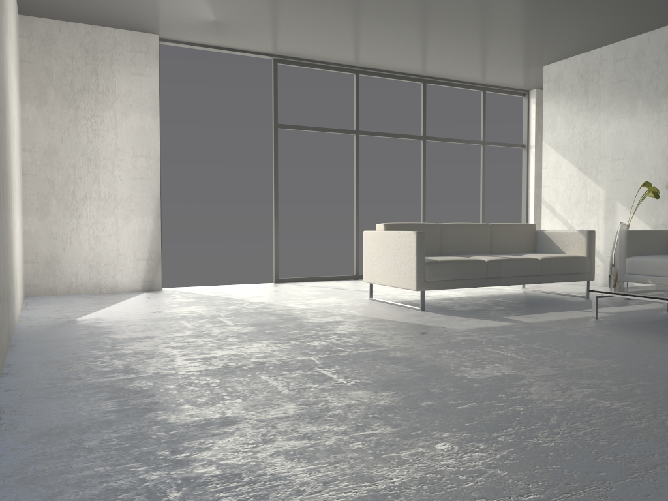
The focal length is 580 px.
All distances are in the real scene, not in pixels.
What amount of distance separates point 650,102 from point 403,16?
8.37ft

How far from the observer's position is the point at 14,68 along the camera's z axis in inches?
165

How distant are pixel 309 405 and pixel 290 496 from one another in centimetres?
68

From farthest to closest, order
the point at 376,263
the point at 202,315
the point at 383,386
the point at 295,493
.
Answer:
the point at 376,263
the point at 202,315
the point at 383,386
the point at 295,493

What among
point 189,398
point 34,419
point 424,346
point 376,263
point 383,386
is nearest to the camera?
point 34,419

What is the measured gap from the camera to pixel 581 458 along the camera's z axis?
5.03 feet

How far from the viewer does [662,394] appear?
2.12 m

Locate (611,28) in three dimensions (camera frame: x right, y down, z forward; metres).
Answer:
(2.63, -2.10, 5.47)

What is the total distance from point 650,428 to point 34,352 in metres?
2.68

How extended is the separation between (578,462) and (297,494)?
29.3 inches

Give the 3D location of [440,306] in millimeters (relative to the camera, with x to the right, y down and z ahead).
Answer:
(831, 437, 4537)

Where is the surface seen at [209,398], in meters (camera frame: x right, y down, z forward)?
(-0.45, 0.53, 2.09)

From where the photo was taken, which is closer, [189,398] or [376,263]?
[189,398]

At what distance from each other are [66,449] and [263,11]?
4.33m

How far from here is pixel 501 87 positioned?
25.4 ft

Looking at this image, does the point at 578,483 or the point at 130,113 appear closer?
the point at 578,483

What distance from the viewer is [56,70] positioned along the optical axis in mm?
5248

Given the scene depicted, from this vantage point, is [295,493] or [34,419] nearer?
[295,493]

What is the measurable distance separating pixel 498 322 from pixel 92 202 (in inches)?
151

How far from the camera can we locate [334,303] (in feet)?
15.6

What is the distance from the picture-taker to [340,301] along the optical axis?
192 inches

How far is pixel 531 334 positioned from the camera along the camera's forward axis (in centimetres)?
331

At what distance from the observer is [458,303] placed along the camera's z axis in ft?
15.4
